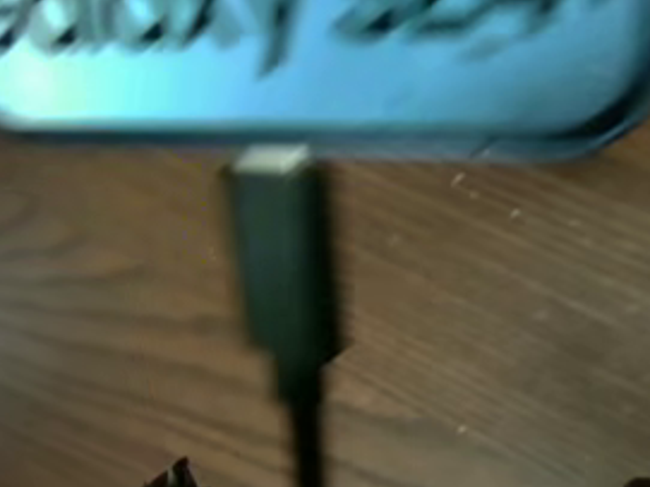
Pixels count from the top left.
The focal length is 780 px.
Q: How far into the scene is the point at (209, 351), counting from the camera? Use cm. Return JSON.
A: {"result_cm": 27}
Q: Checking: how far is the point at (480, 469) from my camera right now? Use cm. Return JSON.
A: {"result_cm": 22}
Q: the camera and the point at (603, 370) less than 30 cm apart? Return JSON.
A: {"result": true}
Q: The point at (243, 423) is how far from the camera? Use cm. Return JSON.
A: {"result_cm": 27}
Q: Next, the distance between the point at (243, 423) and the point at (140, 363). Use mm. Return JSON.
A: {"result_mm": 49}
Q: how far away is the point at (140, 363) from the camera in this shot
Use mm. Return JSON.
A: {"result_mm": 291}
